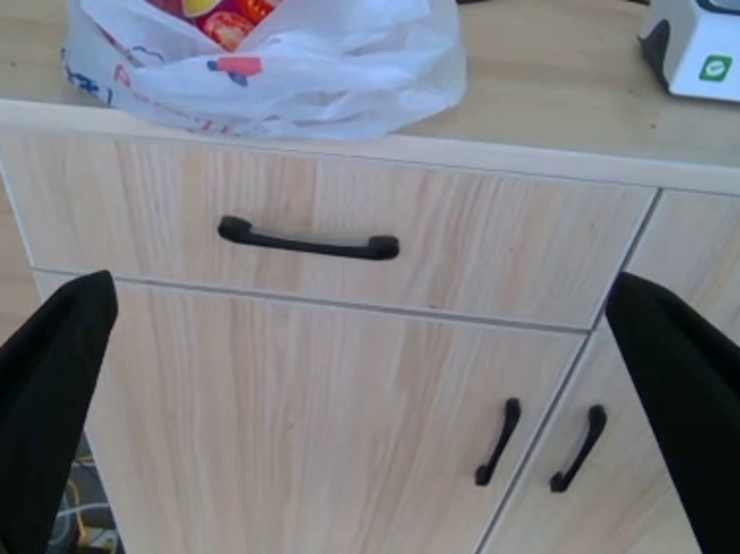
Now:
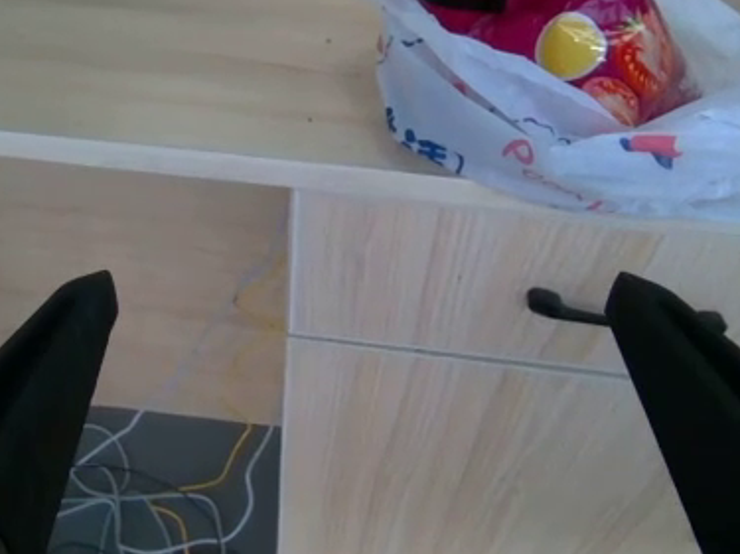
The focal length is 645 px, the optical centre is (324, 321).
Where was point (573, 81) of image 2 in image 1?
[197, 16]
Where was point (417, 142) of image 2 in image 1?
[75, 77]
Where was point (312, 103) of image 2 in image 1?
[27, 52]
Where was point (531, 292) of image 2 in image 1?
[224, 221]
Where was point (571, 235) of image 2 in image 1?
[236, 163]
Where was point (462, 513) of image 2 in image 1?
[252, 450]
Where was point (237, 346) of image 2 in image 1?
hidden
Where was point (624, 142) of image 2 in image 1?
[211, 64]
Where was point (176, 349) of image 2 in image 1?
hidden
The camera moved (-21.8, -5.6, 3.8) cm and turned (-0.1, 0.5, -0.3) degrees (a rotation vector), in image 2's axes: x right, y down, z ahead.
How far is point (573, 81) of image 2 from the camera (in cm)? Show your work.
Match in image 1: (197, 16)
Lens distortion: small
Without the rotation = (197, 16) rotated by (0.1, -0.5, 0.3) degrees = (193, 13)
Disparity in x = 193 - 573 = -380 px
Pixels from centre = 193 - 324 = -131 px
Depth = (focal length * move right - pixels from centre * move ahead) / disparity = (645 * (-21.8) - (-131) * 3.8) / (-380) = (-14061 - (-497.8)) / (-380) = -13563.2 / (-380) = 35.7 cm
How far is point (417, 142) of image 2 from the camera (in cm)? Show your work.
Match in image 1: (75, 77)
Lens distortion: small
Without the rotation = (75, 77) rotated by (0.1, -0.5, 0.3) degrees = (70, 74)
Disparity in x = 70 - 417 = -347 px
Pixels from centre = 70 - 324 = -254 px
Depth = (focal length * move right - pixels from centre * move ahead) / disparity = (645 * (-21.8) - (-254) * 3.8) / (-347) = (-14061 - (-965.2)) / (-347) = -13095.8 / (-347) = 37.7 cm
